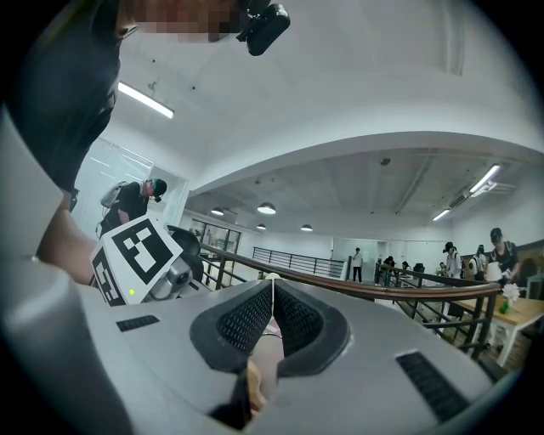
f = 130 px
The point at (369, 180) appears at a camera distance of 3.1 metres.
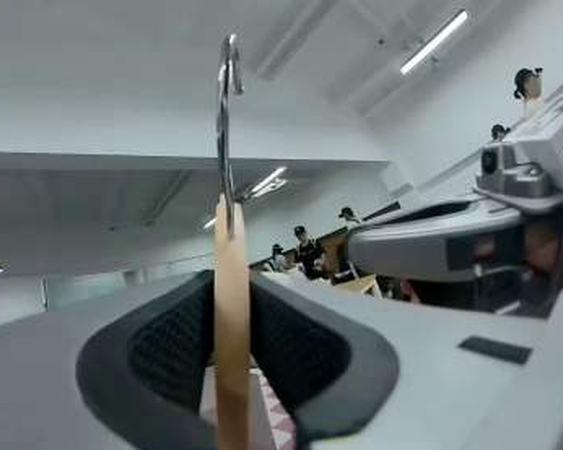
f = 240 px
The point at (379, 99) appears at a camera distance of 4.3 metres.
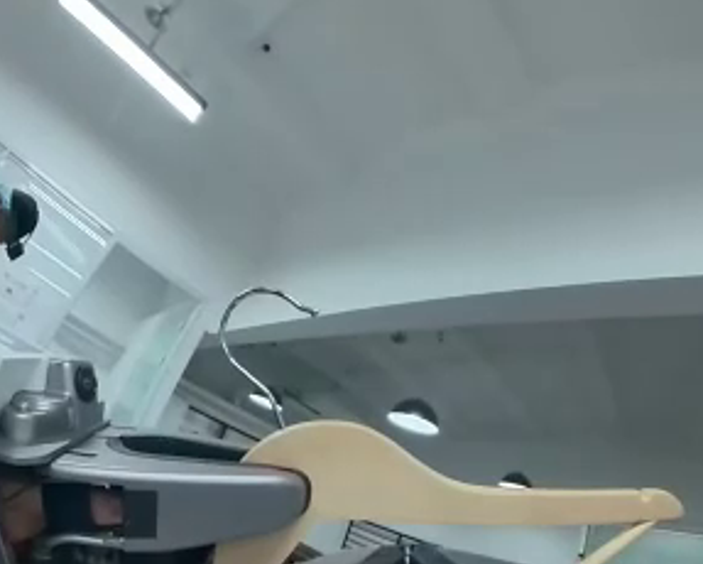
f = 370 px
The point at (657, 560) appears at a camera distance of 3.6 metres.
